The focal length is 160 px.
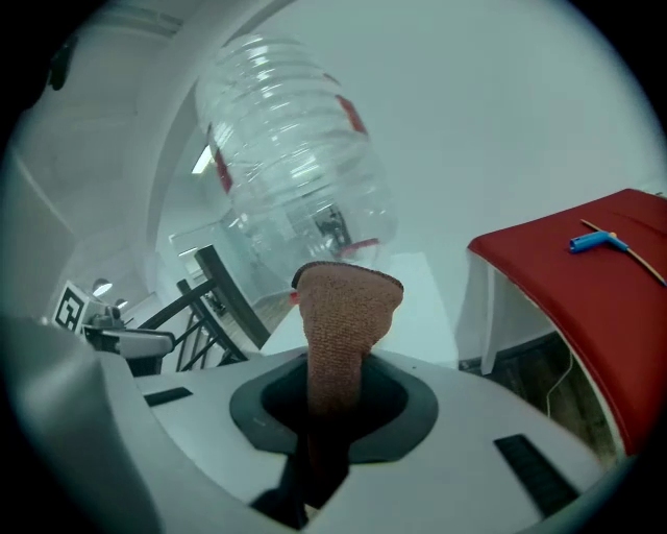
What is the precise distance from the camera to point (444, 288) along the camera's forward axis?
1.673 ft

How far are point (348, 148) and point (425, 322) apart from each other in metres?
0.204

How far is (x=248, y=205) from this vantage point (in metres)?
0.159

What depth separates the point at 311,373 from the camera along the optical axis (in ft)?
0.253

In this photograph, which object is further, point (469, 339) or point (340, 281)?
point (469, 339)

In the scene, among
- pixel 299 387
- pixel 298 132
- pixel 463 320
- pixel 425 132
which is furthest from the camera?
pixel 463 320

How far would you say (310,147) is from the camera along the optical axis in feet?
0.427

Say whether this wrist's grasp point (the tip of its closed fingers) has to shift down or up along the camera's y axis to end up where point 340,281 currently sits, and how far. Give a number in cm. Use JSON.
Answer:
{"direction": "up", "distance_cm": 4.6}

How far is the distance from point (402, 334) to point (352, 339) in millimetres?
96

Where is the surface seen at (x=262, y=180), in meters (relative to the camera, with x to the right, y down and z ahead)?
(-0.076, -0.088, 0.139)

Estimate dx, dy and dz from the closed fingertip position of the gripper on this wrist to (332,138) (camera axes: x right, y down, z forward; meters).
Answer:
(0.003, -0.189, 0.031)

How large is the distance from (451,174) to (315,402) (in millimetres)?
579

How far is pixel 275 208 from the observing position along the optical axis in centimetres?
15.3

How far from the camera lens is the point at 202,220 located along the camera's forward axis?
305.0 cm

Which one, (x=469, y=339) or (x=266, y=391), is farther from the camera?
(x=469, y=339)

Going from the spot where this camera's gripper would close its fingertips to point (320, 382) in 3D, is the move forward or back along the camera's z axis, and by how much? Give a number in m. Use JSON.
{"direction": "back", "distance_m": 0.033}

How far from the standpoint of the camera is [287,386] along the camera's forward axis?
6.4 centimetres

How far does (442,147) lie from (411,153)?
0.098 meters

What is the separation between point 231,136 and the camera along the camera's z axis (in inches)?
4.74

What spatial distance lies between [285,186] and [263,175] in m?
0.026

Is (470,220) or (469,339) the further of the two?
(469,339)

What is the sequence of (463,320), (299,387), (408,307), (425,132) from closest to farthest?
1. (299,387)
2. (408,307)
3. (425,132)
4. (463,320)

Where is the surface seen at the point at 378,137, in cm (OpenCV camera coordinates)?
(12.8, -39.7, 38.9)

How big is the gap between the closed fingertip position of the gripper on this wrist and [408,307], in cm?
11.4

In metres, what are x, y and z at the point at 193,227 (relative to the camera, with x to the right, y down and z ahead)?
(-3.339, -0.928, 2.858)

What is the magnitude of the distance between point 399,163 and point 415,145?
0.240 feet

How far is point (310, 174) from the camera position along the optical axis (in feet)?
0.454
